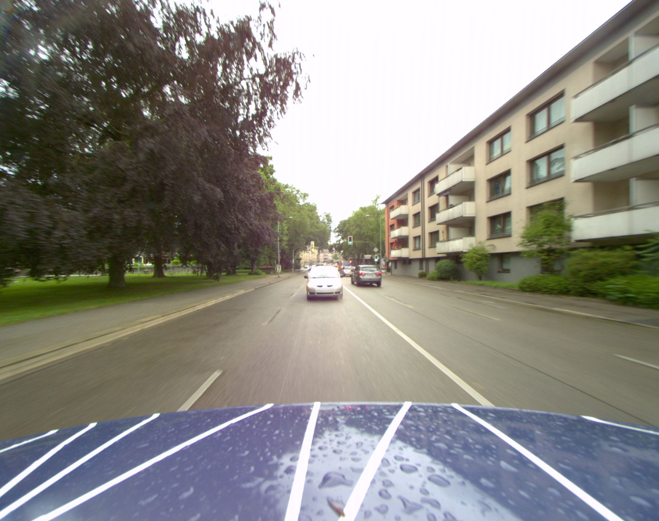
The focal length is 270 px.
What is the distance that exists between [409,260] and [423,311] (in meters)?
27.9

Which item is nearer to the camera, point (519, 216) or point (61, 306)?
point (61, 306)

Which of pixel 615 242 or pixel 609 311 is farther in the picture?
pixel 615 242

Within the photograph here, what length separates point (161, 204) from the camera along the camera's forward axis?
1157cm

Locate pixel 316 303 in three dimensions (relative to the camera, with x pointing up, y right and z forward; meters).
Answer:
(-1.92, -0.61, 11.87)

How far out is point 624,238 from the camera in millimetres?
10975

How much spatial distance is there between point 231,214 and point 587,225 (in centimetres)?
1762

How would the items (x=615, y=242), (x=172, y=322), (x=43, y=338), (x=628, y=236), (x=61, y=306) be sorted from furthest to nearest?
(x=615, y=242) > (x=628, y=236) > (x=61, y=306) > (x=172, y=322) > (x=43, y=338)

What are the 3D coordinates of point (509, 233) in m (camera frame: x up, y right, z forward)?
(1.78, 11.93, 18.42)

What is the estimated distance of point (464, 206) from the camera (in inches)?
848

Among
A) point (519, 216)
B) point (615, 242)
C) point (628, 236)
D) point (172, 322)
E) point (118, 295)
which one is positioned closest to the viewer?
point (172, 322)

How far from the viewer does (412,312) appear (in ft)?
30.9

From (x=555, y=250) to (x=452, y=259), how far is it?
39.7 feet

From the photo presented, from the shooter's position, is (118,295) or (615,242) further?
(118,295)

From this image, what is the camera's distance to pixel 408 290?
57.4 feet

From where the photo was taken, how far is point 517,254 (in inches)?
711

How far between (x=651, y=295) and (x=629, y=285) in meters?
0.90

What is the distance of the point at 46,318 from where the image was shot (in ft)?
25.0

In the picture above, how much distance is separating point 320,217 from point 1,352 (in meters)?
73.4

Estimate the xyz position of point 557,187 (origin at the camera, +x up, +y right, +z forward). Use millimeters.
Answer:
(3826, 12000, 14871)

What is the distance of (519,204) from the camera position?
17346 millimetres

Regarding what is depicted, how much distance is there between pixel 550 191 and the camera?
15.2 m

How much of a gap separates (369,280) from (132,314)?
13433 mm
